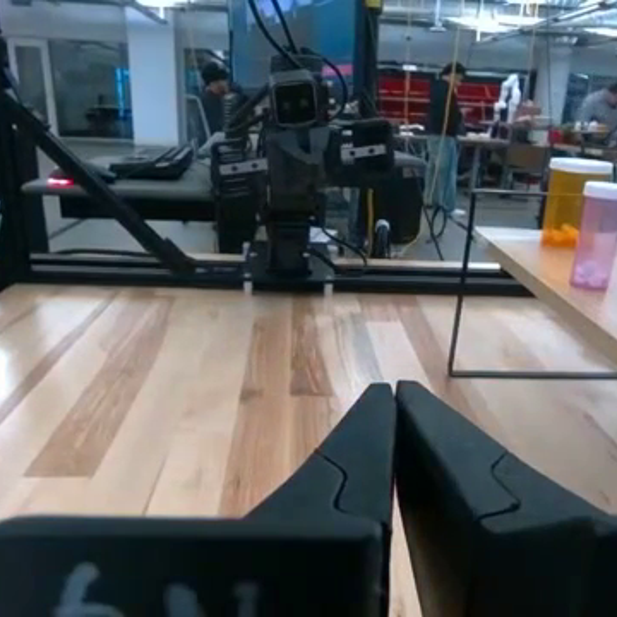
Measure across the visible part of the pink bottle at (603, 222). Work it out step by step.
Actual size ≈ 6.4 cm
Edges: (594, 288), (609, 184)
Apparent size = √((609 - 594)² + (288 - 184)²) = 105 px
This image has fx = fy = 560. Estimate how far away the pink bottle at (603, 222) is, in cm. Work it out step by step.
Distance from the camera = focal length · actual size / apparent size = 560 · 6.4 / 105 = 34.1 cm
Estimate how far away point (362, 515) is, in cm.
5.8
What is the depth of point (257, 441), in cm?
42.2
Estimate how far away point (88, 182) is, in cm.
68.6
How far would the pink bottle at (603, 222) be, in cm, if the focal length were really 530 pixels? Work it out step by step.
Distance from the camera = focal length · actual size / apparent size = 530 · 6.4 / 105 = 32.3 cm
